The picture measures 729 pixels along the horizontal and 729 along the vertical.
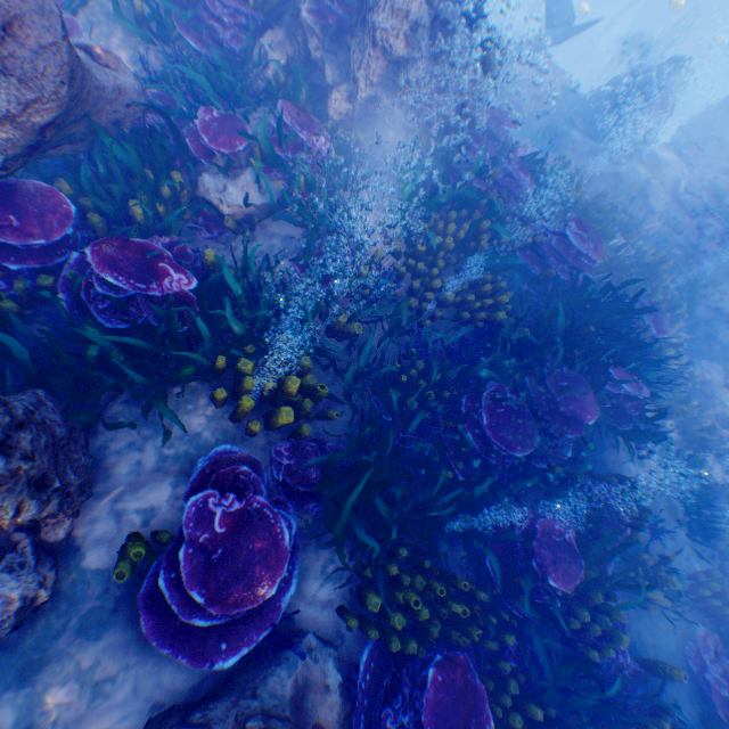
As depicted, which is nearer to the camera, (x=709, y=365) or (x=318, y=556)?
(x=318, y=556)

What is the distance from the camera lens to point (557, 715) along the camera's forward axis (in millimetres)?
4441

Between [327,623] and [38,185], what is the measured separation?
5963 mm

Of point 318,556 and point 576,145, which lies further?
point 576,145

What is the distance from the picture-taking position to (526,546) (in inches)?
197

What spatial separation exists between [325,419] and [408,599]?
229 centimetres

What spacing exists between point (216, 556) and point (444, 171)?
6.23m

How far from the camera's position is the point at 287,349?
4.99 metres

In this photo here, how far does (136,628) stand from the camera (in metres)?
3.36

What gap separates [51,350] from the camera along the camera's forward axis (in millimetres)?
3713

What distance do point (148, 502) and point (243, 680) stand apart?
194 cm

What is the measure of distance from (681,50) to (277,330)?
50449mm

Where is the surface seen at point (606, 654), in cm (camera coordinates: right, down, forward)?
(322, 386, 485)

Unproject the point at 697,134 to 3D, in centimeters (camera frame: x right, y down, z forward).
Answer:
(1691, -1165, 1850)

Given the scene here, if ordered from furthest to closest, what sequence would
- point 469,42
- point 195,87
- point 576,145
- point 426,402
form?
1. point 576,145
2. point 195,87
3. point 469,42
4. point 426,402

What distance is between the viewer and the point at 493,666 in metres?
4.53

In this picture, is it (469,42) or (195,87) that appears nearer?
(469,42)

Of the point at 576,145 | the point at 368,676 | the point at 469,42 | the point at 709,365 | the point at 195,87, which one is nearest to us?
the point at 368,676

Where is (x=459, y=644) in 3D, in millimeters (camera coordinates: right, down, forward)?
(1191, 3500, 4562)

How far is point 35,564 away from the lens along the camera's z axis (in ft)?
9.70

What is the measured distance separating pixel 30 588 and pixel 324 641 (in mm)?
2751

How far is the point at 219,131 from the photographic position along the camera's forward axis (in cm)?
532

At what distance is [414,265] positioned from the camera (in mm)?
5777
